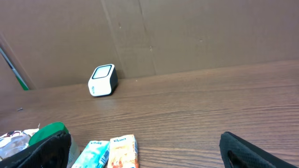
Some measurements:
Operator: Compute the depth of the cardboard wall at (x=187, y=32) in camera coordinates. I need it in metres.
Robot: about 0.544 m
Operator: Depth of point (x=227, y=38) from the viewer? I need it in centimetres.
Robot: about 52.1 cm
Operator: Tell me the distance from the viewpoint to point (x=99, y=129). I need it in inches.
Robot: about 16.1 in
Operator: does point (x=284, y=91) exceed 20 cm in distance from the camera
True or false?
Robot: true
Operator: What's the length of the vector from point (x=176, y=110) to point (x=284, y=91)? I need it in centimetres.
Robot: about 26.7 cm
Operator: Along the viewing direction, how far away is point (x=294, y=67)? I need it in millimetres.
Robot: about 455 mm
